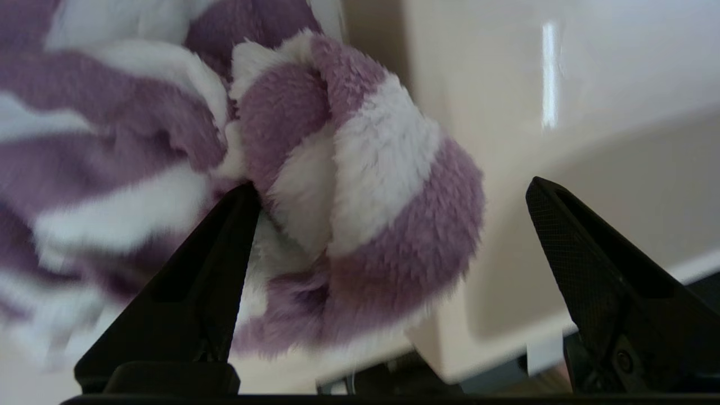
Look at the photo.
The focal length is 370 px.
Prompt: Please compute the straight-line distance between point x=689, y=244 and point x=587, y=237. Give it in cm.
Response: The distance is about 20.2 centimeters.

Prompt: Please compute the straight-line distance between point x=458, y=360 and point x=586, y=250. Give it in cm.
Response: The distance is about 12.5 centimeters.

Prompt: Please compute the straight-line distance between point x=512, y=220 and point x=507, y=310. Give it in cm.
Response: The distance is about 7.3 centimeters.

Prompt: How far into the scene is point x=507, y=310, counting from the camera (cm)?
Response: Maybe 20.5 centimeters.

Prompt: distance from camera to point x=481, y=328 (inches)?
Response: Its depth is about 7.6 inches.

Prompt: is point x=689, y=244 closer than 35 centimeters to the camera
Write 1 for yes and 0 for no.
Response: 1

